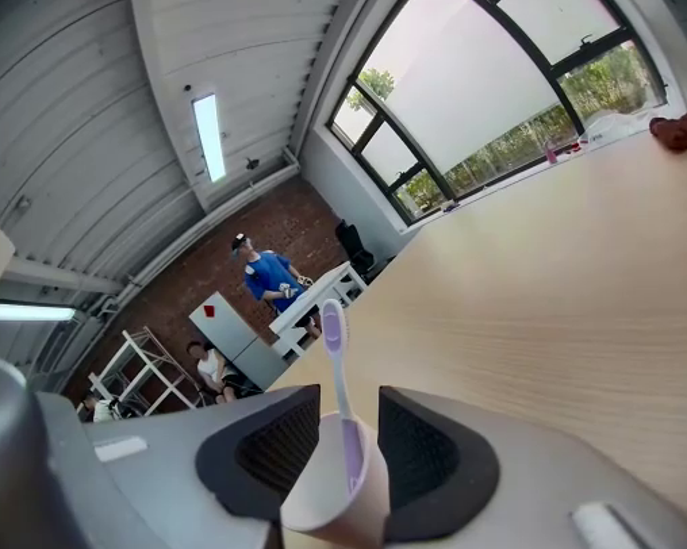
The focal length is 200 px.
From the viewpoint of this photo, pixel (391, 173) is 2.8m away.
From the viewpoint of this photo, pixel (402, 103) is 2.0m away.
From the viewpoint of this photo, pixel (423, 168) is 2.4m away.
From the viewpoint of this photo, pixel (480, 115) is 1.5m away.
From the viewpoint of this photo, pixel (394, 244) is 3.3m away.
From the viewpoint of this photo, pixel (323, 240) is 3.7m away.
